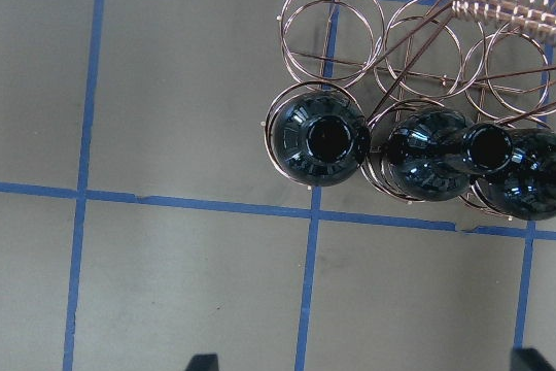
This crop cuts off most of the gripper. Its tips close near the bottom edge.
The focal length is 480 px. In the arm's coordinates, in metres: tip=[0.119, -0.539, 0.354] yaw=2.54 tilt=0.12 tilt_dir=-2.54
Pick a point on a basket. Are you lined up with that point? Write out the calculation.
Basket: at (334, 21)
Going straight down, the gripper lands at: (324, 248)
Offset right in the picture ~ 0.014 m
Offset up in the picture ~ 0.240 m
Picture right, in the arm's axes = (cos(yaw), sin(yaw)) = (cos(2.54), sin(2.54)) = (-0.824, 0.566)
Picture up, in the arm's axes = (-sin(yaw), cos(yaw)) = (-0.566, -0.824)
Move = offset right * picture right + offset up * picture up = 0.014 * (-0.824, 0.566) + 0.240 * (-0.566, -0.824) = (-0.147, -0.190) m
Target = tip + move = (0.119, -0.539) + (-0.147, -0.190) = (-0.028, -0.729) m
Distance to move = sqrt((-0.147)**2 + (-0.190)**2) = 0.240 m
Lined up (within 0.02 m)? 0.240 >= 0.02, so no
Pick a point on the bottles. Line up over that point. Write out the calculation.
Bottles: at (318, 140)
Going straight down, the gripper lands at: (324, 248)
Offset right in the picture ~ -0.011 m
Offset up in the picture ~ 0.085 m
Picture right, in the arm's axes = (cos(yaw), sin(yaw)) = (cos(2.54), sin(2.54)) = (-0.824, 0.566)
Picture up, in the arm's axes = (-sin(yaw), cos(yaw)) = (-0.566, -0.824)
Move = offset right * picture right + offset up * picture up = -0.011 * (-0.824, 0.566) + 0.085 * (-0.566, -0.824) = (-0.039, -0.076) m
Target = tip + move = (0.119, -0.539) + (-0.039, -0.076) = (0.080, -0.615) m
Distance to move = sqrt((-0.039)**2 + (-0.076)**2) = 0.085 m
Already lined up (within 0.02 m)? 0.085 >= 0.02, so no
